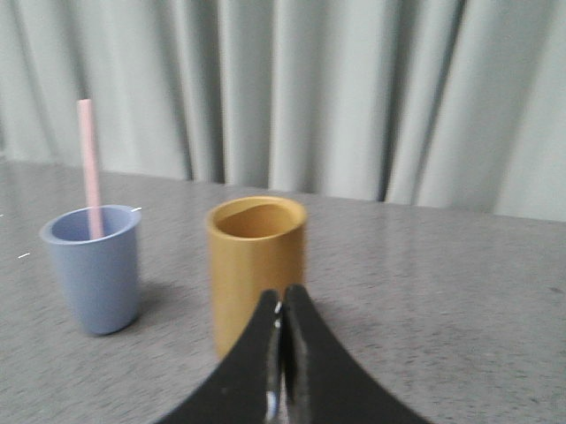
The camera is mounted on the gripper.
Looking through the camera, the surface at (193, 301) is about 17.9 inches away.
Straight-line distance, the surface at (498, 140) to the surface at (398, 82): 6.5 inches.
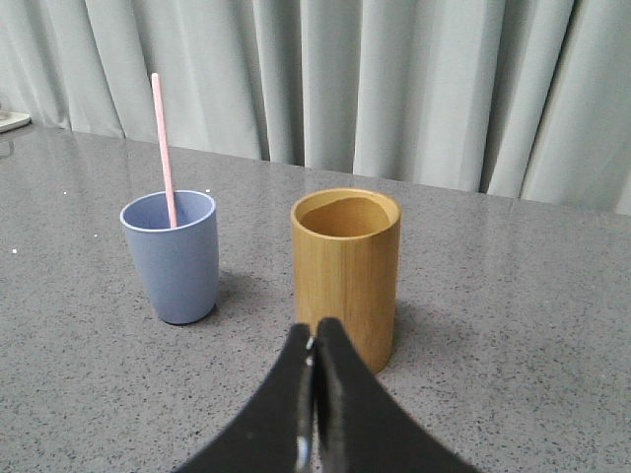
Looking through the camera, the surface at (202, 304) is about 17.1 inches away.
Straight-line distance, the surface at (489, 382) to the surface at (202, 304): 9.7 inches.
